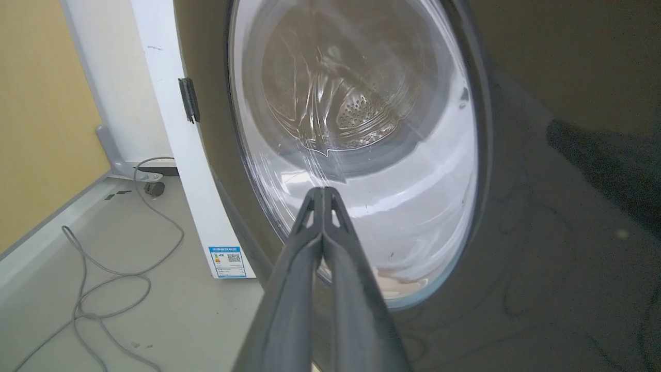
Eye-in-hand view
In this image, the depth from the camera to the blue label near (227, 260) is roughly 23 inches.
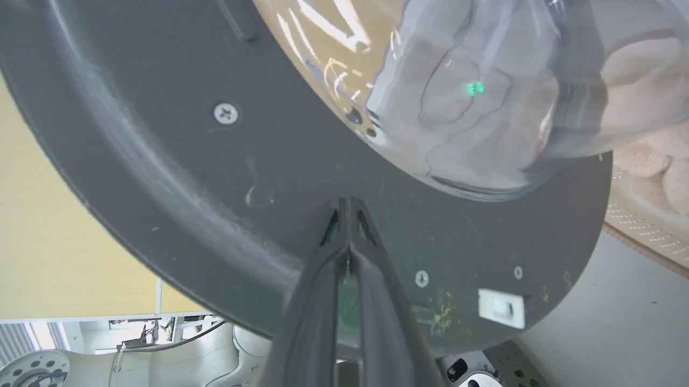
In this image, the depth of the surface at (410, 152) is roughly 5 inches.
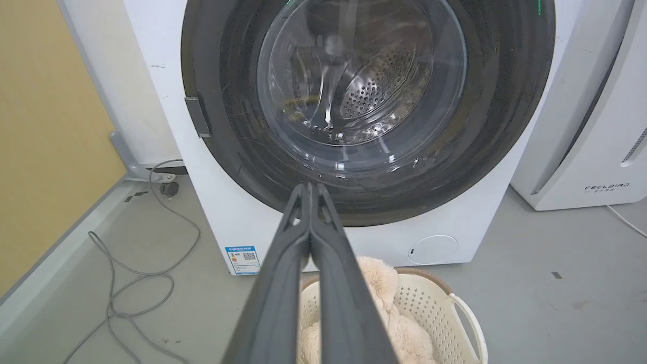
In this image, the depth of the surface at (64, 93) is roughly 28 inches.
